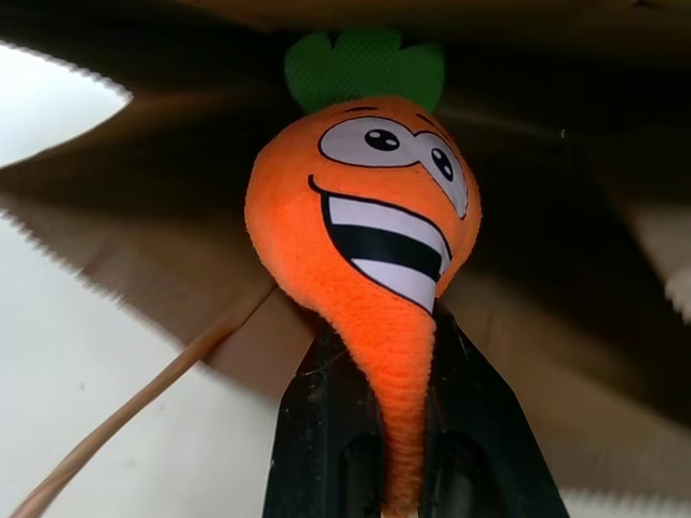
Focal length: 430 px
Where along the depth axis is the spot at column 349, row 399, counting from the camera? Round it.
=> Maybe 6 centimetres.
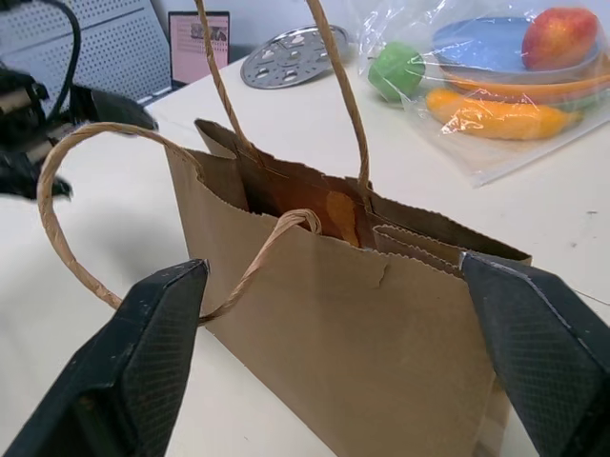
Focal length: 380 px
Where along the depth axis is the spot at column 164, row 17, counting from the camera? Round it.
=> Maybe 94 centimetres.
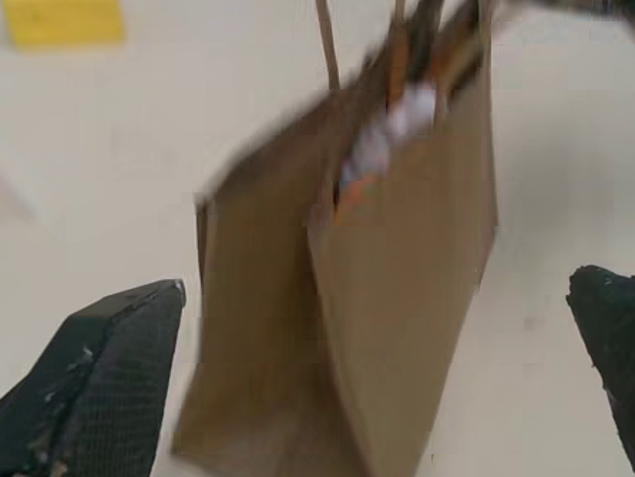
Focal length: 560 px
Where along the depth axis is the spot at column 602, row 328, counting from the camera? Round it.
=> Maybe 9 centimetres.
